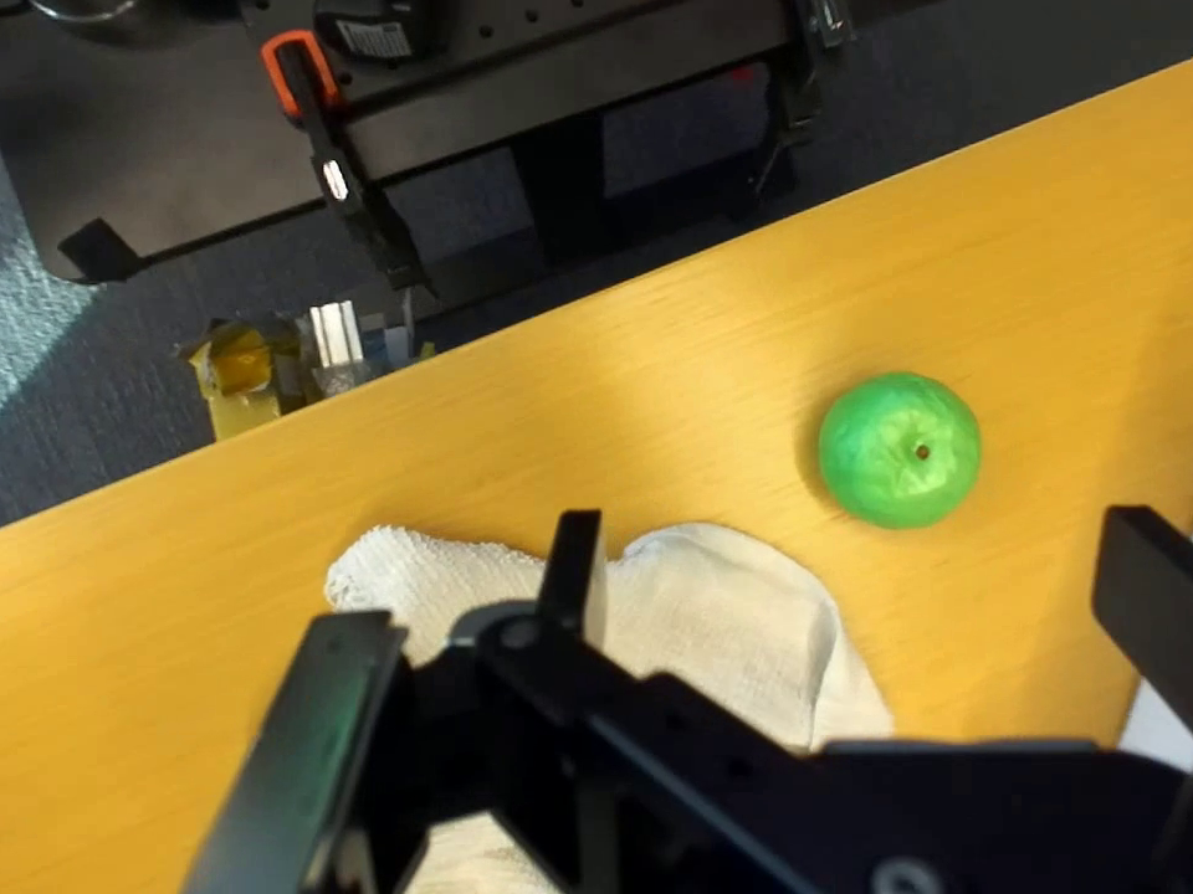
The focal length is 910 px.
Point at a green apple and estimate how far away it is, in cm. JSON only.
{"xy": [901, 450], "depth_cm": 43.1}
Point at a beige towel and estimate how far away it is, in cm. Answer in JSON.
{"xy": [718, 622], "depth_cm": 47.0}
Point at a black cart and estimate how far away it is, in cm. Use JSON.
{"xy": [173, 163], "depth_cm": 47.1}
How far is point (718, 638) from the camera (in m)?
0.469
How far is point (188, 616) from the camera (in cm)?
45.7
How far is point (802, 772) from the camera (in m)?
0.084
